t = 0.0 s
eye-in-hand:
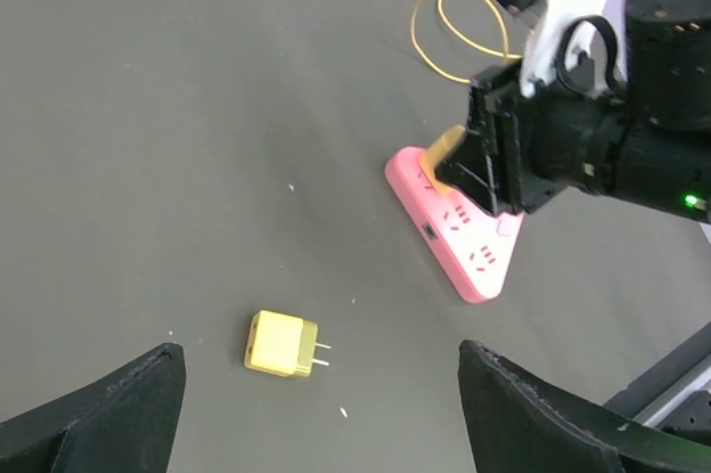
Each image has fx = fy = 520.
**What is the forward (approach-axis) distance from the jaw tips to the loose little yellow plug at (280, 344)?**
12.3 cm

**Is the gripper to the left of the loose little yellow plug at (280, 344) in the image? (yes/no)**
no

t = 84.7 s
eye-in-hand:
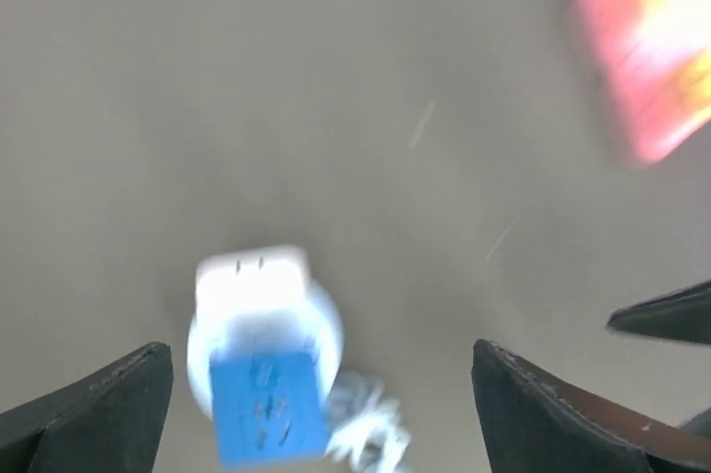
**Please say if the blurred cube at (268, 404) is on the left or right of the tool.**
left

